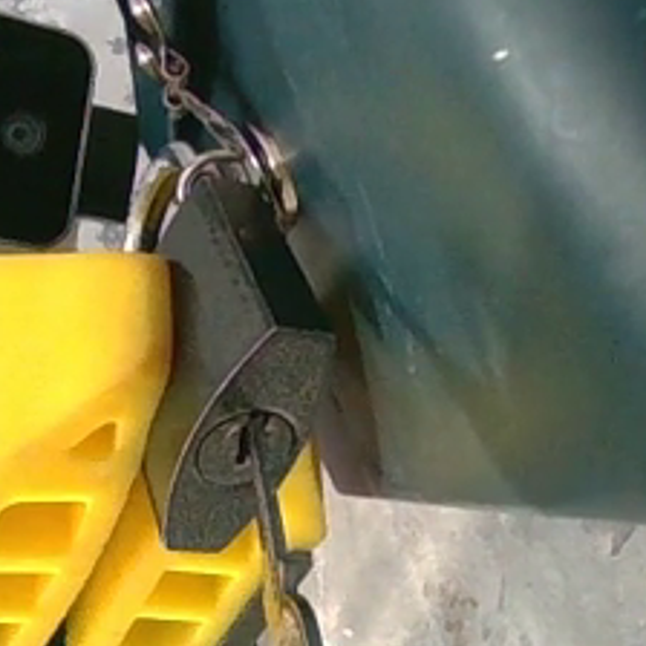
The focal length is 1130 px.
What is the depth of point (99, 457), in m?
0.126
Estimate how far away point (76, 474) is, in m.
0.126
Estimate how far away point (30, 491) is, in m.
0.125
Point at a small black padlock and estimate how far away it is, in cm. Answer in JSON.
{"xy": [255, 344], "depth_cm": 11.0}
